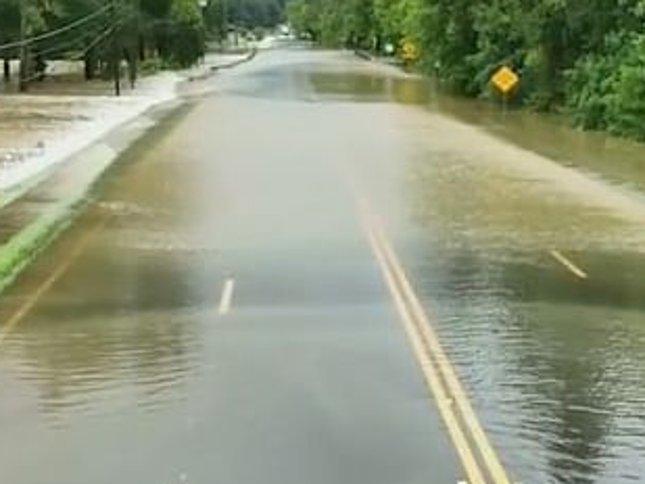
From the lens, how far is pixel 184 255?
22740mm

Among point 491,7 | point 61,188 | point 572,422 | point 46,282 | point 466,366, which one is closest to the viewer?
point 572,422

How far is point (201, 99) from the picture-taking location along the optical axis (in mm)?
79660

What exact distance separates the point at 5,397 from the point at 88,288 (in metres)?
6.08

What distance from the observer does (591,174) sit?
37.6m

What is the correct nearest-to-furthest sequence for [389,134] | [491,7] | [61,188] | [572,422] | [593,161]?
[572,422]
[61,188]
[593,161]
[389,134]
[491,7]

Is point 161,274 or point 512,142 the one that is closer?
point 161,274

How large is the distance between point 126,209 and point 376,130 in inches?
977

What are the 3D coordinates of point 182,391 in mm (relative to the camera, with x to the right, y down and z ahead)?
(-1261, 1350, 13849)

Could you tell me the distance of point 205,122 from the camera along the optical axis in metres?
58.8

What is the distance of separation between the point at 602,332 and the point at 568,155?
27291 mm

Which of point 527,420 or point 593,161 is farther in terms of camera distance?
point 593,161

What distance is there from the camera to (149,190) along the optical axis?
32.4 m

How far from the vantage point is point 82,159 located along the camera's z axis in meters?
41.5

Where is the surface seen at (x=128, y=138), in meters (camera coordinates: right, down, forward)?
(-6.26, -3.34, 49.55)

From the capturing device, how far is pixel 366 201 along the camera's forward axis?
3029 centimetres

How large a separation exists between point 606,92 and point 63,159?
21.3m

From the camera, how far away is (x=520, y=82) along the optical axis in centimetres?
7111

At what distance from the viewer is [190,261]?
2209 centimetres

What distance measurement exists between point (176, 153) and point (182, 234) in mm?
17933

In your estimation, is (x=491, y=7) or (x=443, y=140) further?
(x=491, y=7)

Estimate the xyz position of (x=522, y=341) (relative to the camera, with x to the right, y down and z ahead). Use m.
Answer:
(2.15, 1.06, 16.21)

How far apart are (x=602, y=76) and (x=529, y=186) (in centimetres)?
2301
